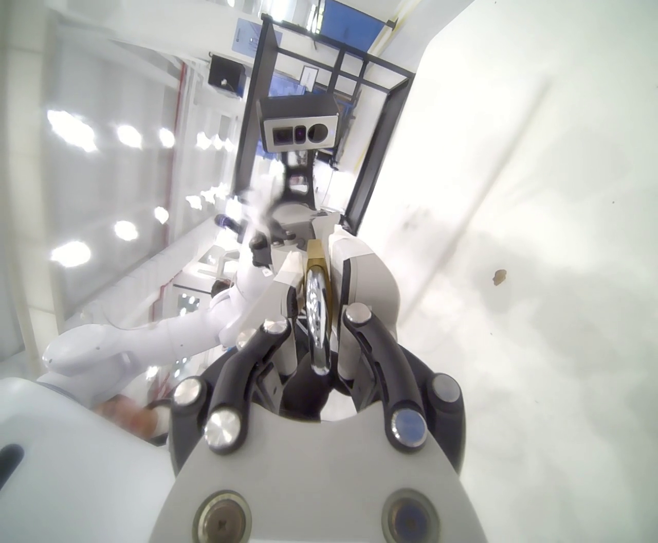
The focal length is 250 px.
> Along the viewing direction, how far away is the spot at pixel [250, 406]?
2.5 in.
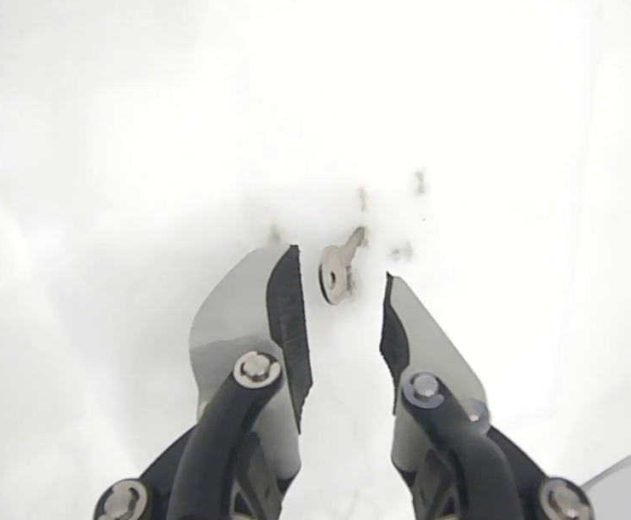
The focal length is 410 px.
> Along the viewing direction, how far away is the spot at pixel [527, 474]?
2.8 in.
